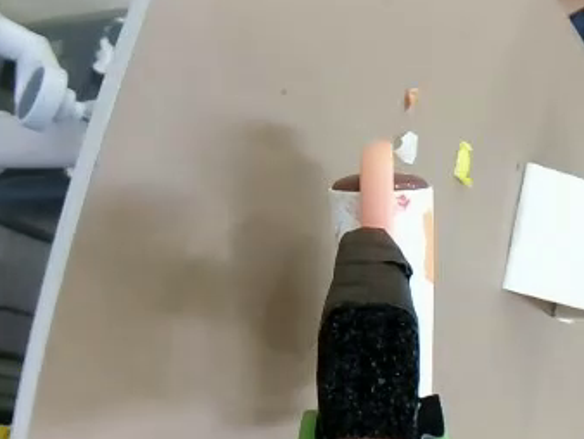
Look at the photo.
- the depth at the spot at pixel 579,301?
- 44.7 centimeters
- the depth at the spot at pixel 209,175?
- 25.6 centimeters
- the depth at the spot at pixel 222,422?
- 26.9 centimeters
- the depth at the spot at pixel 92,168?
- 21.9 centimeters
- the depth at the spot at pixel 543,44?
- 48.3 centimeters
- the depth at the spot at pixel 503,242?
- 44.9 centimeters
